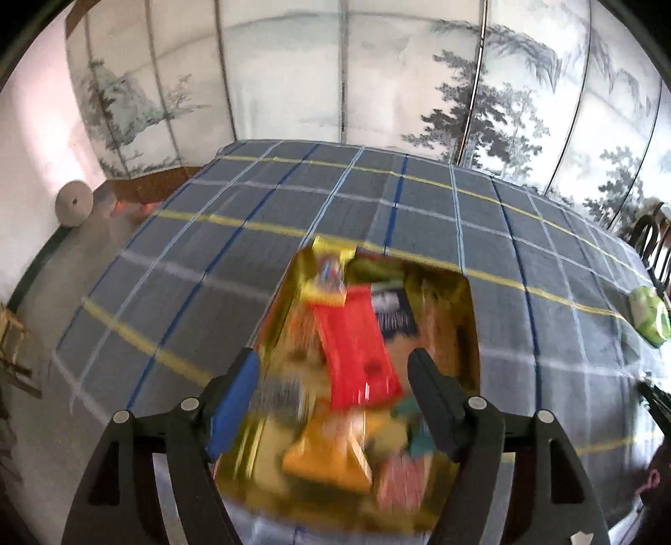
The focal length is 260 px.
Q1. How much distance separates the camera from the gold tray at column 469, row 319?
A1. 21.1 cm

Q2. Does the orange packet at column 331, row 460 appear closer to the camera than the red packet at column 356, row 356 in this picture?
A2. Yep

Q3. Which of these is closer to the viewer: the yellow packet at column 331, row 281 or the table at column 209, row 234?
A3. The yellow packet

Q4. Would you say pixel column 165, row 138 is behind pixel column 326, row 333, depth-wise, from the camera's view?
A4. Yep

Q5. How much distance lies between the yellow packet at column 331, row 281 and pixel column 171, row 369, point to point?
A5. 19.1 cm

